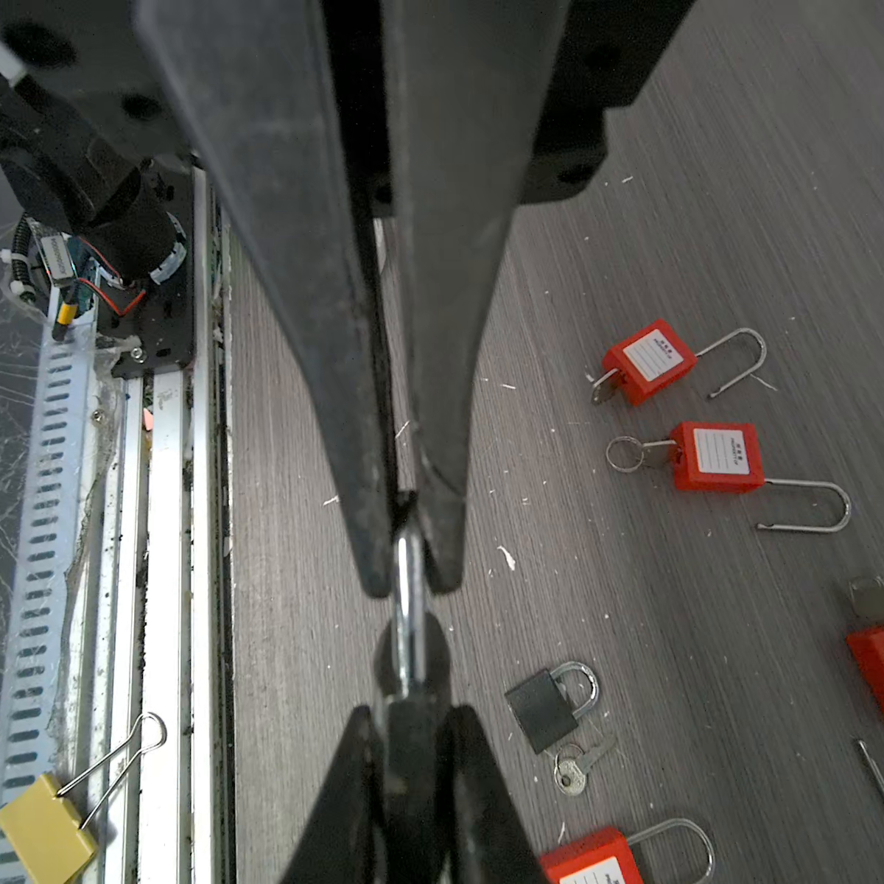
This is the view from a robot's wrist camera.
Trimming the image from the bottom edge upward, which of the key near (569, 771) or the padlock near (653, 357) stays visible longer?
the padlock
If a right-to-left scan line sweeps across the photo, does it pass the gripper before or after the padlock near (653, 357)?
after
